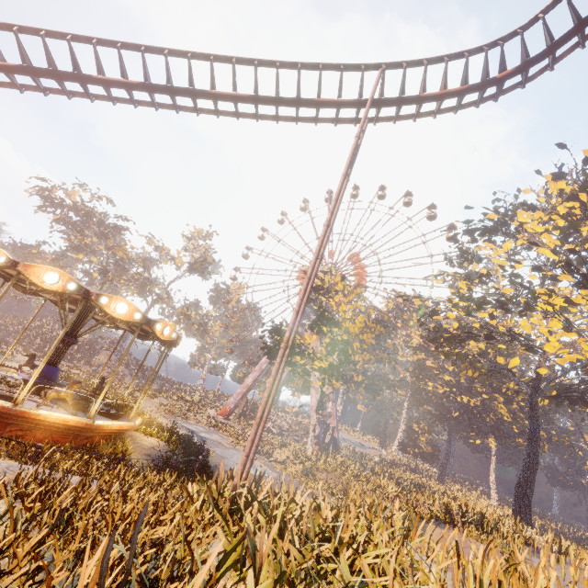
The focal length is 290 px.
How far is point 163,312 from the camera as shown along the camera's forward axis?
233 ft

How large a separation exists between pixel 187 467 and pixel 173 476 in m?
2.07

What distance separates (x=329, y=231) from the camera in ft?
37.7

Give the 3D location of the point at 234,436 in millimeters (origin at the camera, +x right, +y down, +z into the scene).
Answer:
(-6047, 14578, 30000)

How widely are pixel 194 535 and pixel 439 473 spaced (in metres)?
59.8

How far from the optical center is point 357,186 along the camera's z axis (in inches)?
2375

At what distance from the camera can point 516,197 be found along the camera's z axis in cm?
2881

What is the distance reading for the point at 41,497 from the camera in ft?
13.3

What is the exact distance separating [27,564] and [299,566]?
3514 millimetres

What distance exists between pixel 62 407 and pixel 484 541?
18388mm

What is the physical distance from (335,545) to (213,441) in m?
22.1

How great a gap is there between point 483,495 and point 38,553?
221 feet

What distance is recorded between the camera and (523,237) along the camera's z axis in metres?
26.5

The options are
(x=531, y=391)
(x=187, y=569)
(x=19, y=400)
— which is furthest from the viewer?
(x=531, y=391)

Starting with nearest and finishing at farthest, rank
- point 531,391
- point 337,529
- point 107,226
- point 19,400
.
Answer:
point 337,529 → point 19,400 → point 531,391 → point 107,226

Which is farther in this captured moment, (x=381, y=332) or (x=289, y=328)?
(x=381, y=332)

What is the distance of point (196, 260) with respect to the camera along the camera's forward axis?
6731 centimetres

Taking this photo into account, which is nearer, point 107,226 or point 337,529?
point 337,529

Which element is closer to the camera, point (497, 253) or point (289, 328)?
point (289, 328)

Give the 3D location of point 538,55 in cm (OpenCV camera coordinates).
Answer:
(985, -959, 1183)

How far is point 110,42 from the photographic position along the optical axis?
1162 centimetres

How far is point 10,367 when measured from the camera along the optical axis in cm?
1332

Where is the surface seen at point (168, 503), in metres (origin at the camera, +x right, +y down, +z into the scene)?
(-2.36, 3.94, 5.54)
